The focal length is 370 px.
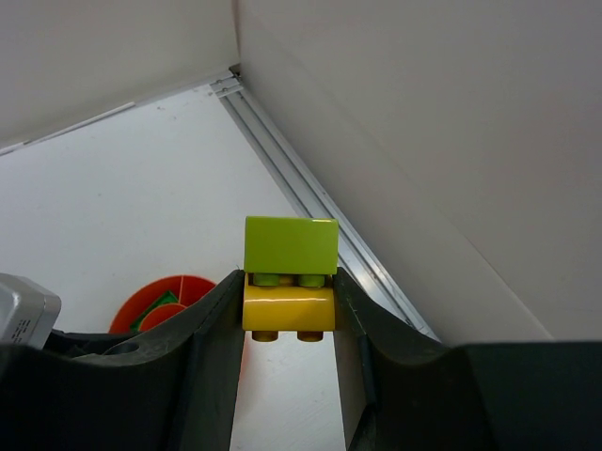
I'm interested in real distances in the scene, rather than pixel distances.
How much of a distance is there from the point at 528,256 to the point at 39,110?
782mm

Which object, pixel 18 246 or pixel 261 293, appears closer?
pixel 261 293

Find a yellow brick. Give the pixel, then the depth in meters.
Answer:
(287, 309), 0.128 meters

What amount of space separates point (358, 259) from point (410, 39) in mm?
319

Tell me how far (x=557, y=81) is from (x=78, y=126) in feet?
2.426

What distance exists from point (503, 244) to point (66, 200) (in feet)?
2.082

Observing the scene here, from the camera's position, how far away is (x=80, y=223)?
22.82 inches

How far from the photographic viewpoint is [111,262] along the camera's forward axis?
0.547 m

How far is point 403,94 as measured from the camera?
1.334 feet

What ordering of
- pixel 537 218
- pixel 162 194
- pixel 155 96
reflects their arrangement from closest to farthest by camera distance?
pixel 537 218
pixel 162 194
pixel 155 96

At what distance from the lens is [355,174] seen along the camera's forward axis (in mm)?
568

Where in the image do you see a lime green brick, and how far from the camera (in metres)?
[289,244], 0.131 metres

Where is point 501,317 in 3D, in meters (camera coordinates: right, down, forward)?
(0.225, 0.100, 0.416)

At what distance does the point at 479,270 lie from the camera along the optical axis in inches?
16.45

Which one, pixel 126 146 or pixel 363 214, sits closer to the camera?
pixel 363 214

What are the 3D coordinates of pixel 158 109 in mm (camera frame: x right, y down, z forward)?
(-279, -230, 715)

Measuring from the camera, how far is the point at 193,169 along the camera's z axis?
63.9 centimetres

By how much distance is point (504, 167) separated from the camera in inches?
13.34

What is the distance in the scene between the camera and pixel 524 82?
11.48 inches
